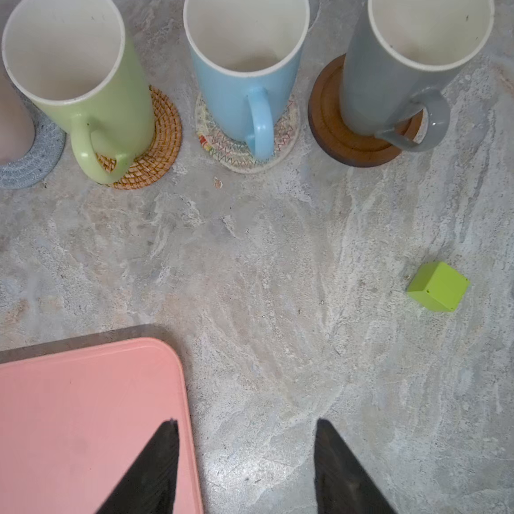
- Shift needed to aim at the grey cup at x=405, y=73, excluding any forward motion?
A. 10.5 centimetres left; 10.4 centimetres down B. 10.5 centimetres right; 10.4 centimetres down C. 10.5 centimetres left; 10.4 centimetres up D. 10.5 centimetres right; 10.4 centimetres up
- D
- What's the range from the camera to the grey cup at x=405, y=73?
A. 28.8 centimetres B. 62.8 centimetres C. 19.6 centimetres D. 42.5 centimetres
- C
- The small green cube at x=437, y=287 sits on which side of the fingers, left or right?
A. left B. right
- B
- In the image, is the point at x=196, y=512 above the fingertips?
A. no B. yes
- A
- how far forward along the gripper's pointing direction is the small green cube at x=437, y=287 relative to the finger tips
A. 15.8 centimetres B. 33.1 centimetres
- A
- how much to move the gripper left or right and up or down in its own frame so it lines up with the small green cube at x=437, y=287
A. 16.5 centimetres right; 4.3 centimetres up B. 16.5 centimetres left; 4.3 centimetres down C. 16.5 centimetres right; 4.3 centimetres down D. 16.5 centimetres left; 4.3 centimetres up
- C
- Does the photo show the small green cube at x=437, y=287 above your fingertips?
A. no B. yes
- B
